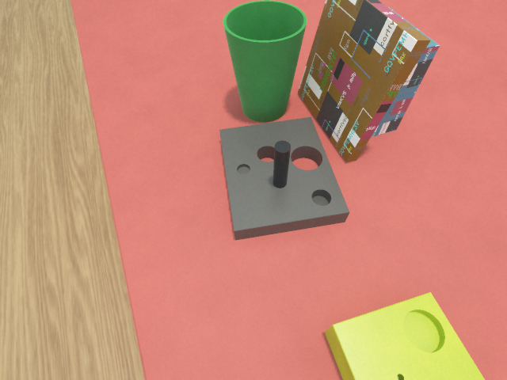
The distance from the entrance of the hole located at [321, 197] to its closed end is 1 cm.
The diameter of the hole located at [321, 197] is 2 cm.
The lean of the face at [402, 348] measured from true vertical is 90°.
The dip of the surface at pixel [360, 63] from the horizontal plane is 79°.
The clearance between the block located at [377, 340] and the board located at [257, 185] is 8 cm.
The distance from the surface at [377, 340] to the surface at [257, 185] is 16 cm.
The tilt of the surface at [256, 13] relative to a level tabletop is 83°.
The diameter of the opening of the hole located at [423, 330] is 3 cm.
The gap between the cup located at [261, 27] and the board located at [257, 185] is 2 cm.
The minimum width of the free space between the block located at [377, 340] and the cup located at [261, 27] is 24 cm.
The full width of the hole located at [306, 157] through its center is 3 cm.
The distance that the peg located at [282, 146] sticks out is 5 cm.
